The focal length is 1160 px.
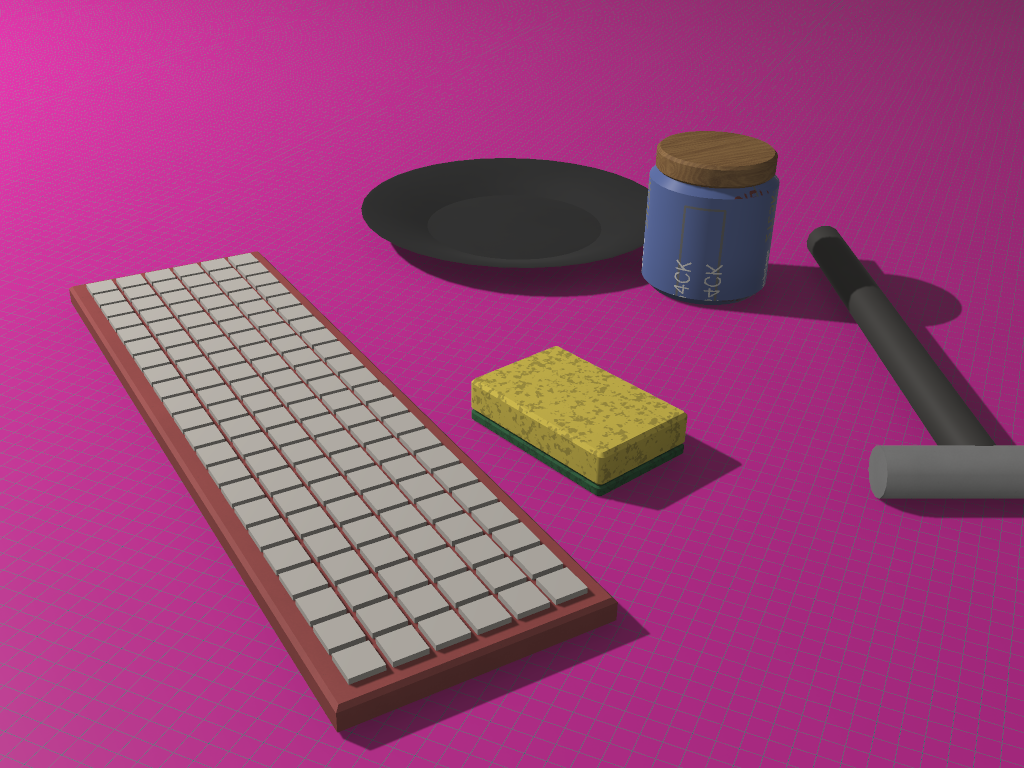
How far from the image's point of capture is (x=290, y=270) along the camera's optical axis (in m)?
0.820

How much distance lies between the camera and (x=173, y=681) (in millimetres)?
465

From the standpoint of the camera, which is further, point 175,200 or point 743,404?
point 175,200

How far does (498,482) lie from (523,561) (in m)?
0.089

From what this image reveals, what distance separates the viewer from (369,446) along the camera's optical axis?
0.589 m

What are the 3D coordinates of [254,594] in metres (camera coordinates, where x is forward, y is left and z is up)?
(0.505, 0.112, -0.092)

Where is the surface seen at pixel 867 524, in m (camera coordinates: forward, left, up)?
(0.569, -0.174, -0.069)

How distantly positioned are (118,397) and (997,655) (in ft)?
1.555

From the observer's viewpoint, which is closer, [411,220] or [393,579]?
[393,579]

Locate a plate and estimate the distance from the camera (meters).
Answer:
(510,212), 0.918 meters

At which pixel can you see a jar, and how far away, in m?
(710, 217), 0.749 m

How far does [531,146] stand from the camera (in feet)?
3.542

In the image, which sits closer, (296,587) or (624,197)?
(296,587)

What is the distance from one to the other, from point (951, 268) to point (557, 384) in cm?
37.8

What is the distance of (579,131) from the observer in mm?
1124

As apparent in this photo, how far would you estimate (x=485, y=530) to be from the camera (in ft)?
1.750

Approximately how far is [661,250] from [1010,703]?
395 mm

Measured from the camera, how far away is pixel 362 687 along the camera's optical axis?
0.445 meters

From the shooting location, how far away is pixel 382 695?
44.4 centimetres
